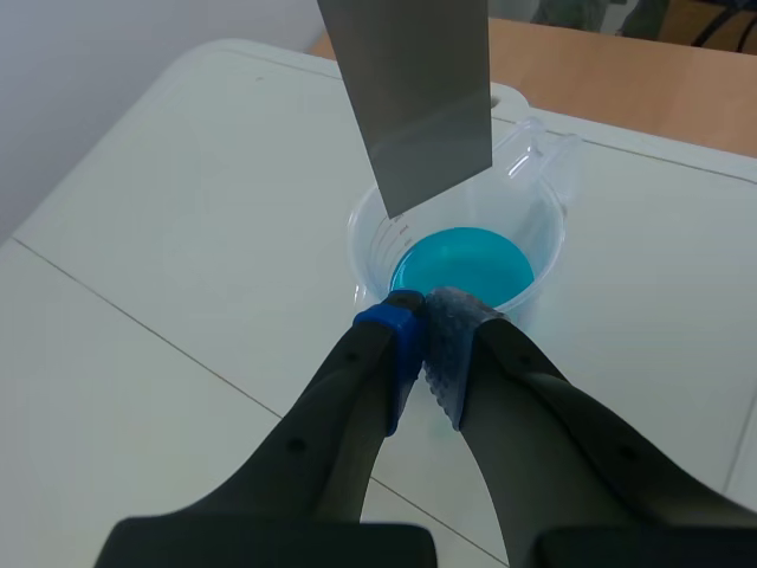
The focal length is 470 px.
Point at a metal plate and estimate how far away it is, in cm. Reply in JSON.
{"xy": [414, 96], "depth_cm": 14.3}
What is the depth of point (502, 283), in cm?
25.4
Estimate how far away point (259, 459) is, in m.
0.061
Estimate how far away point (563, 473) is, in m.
0.065
